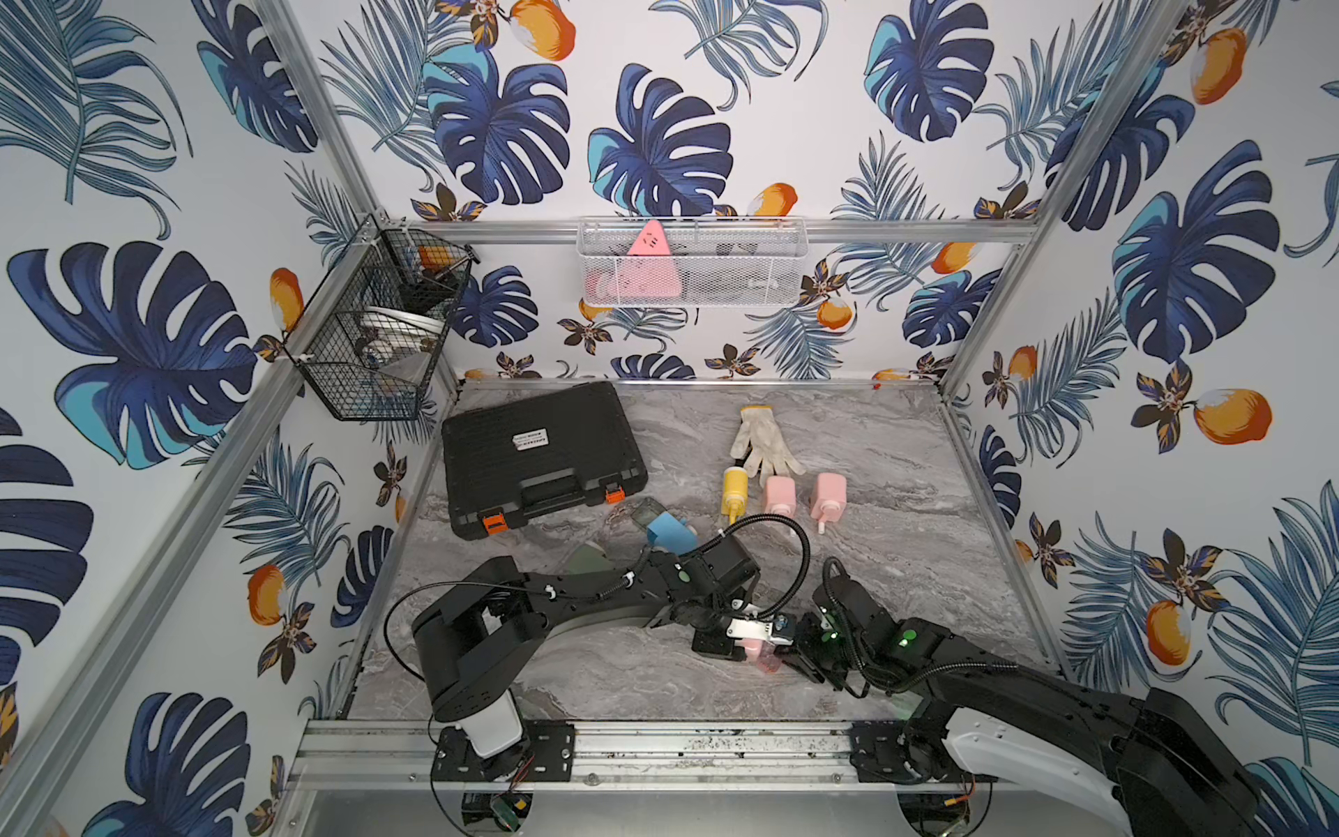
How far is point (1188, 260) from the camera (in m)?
0.679
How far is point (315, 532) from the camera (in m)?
0.810
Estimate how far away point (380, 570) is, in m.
0.988
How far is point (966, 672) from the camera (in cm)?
56.1
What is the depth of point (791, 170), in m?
0.886
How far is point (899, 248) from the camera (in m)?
1.005
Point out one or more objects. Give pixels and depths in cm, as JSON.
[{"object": "black wire basket", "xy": [367, 344], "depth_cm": 85.0}, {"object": "black plastic tool case", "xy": [508, 462], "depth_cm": 102.1}, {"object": "white knit work glove", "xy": [761, 437], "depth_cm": 110.5}, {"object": "grey clear sharpener tray", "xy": [646, 509], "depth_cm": 102.1}, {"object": "pink triangular object", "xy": [648, 270], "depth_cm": 92.2}]
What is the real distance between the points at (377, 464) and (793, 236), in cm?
88.4
